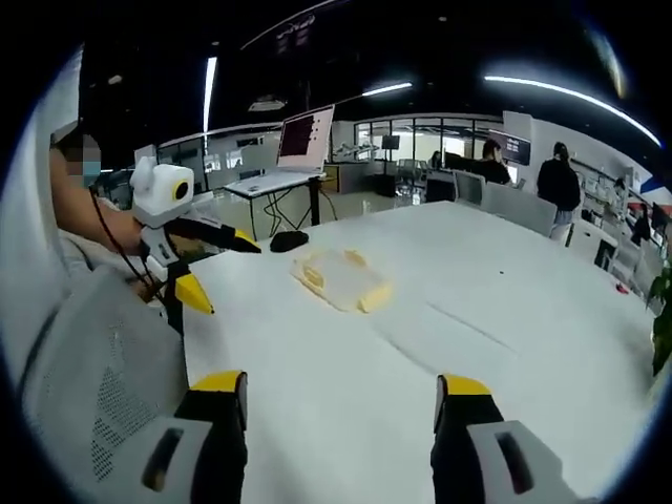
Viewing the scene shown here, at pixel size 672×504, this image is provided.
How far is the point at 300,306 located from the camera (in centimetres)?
34.3

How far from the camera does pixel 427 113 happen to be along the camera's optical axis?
13.790 ft

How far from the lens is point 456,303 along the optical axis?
0.329 m

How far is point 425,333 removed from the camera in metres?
0.279

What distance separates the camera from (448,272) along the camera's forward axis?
1.372 feet

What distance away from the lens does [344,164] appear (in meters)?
4.579

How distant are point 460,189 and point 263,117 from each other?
18.245ft

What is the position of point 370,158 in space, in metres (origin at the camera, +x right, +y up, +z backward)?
(0.793, 2.719, -4.920)

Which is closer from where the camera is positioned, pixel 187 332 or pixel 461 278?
pixel 187 332

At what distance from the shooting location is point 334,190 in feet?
15.824

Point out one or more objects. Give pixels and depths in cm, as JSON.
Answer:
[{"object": "stand", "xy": [314, 200], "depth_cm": 88.1}]

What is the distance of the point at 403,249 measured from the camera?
0.516 metres

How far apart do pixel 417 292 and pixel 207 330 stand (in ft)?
1.148

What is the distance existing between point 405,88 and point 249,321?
5763 millimetres

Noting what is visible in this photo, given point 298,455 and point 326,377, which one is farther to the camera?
point 326,377

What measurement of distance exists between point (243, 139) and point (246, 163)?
711 mm

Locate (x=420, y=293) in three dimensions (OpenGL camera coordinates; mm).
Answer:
(142, -43, -359)

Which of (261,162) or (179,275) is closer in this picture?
(179,275)
